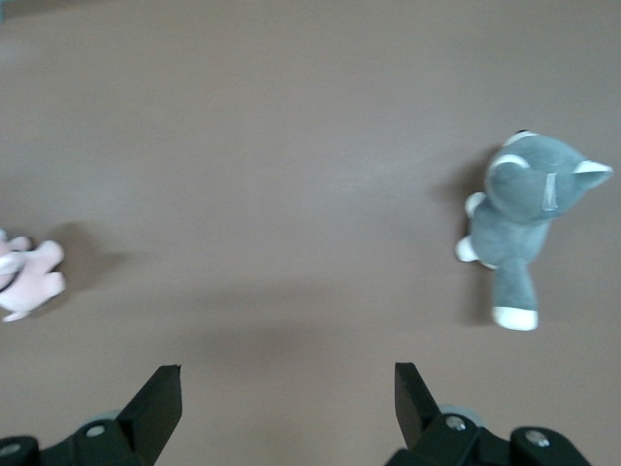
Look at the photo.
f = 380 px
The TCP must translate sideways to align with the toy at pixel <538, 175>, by 28.6 cm to the right.
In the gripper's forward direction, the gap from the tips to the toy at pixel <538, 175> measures 29.7 cm.
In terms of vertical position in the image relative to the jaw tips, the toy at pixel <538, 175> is further up.
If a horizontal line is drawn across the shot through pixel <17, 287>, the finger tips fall below it.
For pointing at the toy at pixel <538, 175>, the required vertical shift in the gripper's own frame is up.
